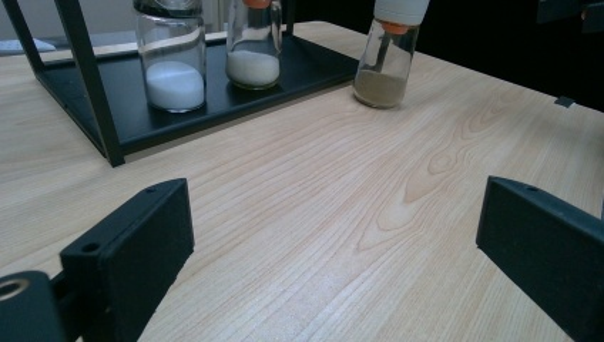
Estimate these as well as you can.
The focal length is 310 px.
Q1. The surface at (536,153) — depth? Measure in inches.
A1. I'd say 13.9 in.

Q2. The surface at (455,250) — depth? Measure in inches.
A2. I'd say 8.4 in.

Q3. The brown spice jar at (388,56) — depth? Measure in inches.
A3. I'd say 13.9 in.

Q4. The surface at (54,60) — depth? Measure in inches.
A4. I'd say 15.0 in.

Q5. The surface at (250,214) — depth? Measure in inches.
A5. I'd say 8.4 in.

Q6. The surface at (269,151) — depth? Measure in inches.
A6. I'd say 11.0 in.

